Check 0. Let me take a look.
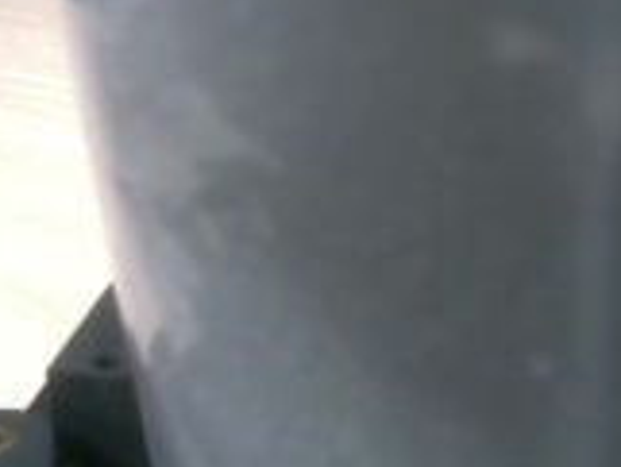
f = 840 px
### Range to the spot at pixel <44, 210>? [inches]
11.8 inches

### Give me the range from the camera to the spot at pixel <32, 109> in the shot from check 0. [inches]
15.2 inches

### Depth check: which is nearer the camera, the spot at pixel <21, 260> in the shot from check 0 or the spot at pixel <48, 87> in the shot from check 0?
the spot at pixel <21, 260> in the shot from check 0

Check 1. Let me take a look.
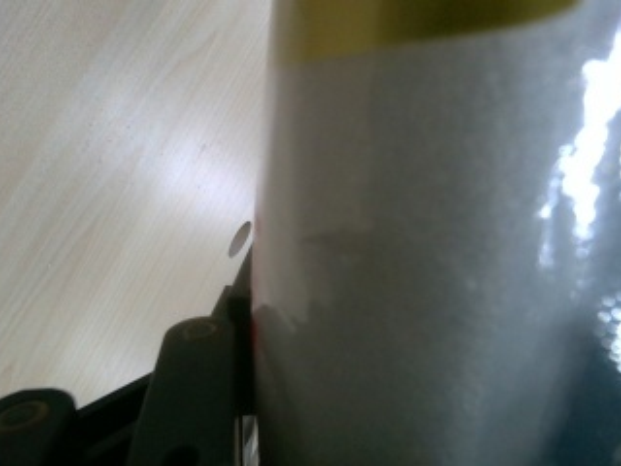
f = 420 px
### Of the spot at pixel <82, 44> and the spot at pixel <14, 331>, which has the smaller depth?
the spot at pixel <82, 44>

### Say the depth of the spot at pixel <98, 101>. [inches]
8.6 inches

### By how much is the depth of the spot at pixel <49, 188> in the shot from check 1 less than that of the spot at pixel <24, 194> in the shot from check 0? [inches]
3.8 inches

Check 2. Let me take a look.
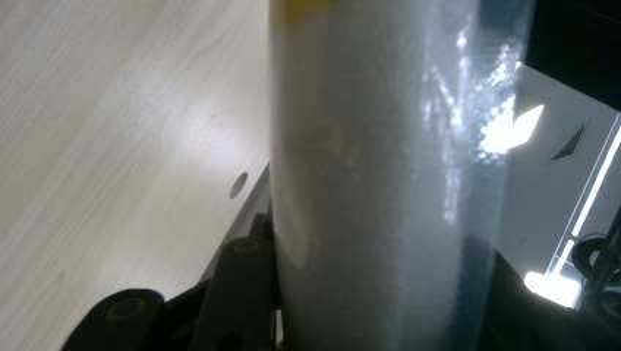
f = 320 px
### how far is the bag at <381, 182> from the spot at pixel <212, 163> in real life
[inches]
14.7 inches

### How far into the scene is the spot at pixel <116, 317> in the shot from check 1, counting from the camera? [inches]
13.5 inches

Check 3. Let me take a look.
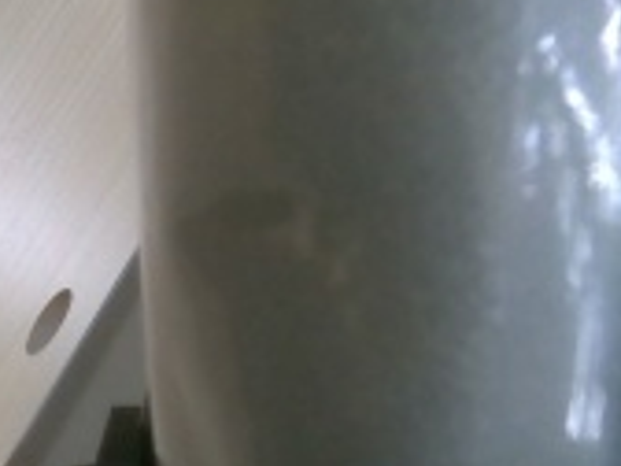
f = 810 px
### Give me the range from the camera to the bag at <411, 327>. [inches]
2.2 inches

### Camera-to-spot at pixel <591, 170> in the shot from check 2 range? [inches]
101.0 inches

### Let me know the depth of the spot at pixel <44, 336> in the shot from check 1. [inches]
10.7 inches

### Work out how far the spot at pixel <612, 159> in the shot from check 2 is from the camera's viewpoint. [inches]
99.5 inches

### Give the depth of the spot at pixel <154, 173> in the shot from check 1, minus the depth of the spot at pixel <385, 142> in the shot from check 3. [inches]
9.5 inches

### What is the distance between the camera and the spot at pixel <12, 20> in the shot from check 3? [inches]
12.7 inches

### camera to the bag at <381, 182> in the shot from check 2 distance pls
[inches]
2.2 inches

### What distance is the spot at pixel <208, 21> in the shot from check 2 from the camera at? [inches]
10.3 inches

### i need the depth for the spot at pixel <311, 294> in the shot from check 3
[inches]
2.3 inches

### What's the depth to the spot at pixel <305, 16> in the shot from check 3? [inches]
2.2 inches

